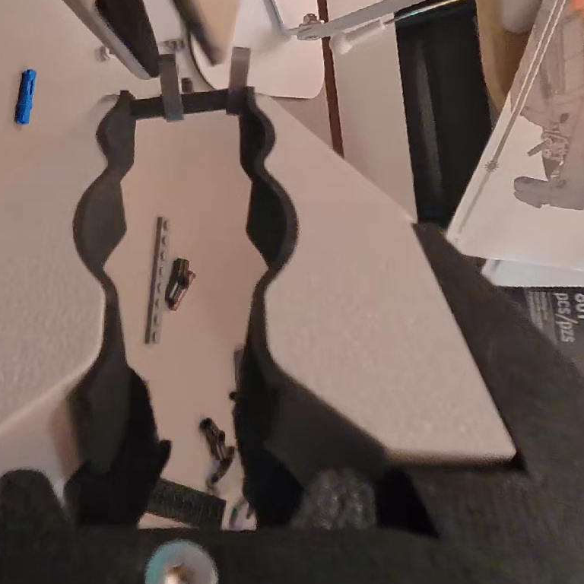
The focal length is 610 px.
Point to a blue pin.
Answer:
[24,96]

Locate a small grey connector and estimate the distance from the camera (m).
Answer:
[172, 94], 0.124 m

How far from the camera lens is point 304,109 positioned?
453 millimetres

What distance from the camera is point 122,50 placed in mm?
116

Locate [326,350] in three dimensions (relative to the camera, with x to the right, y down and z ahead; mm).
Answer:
(3, 6, 79)

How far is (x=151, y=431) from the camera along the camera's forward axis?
0.313m

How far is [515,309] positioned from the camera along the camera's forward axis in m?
0.088

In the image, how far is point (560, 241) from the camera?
336mm

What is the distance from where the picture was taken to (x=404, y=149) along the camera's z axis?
63.1 cm

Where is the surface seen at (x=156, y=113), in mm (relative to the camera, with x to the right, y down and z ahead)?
(-30, -39, 128)

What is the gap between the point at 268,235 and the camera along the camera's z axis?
106 mm

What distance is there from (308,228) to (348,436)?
0.109 feet

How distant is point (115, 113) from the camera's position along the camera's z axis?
111mm
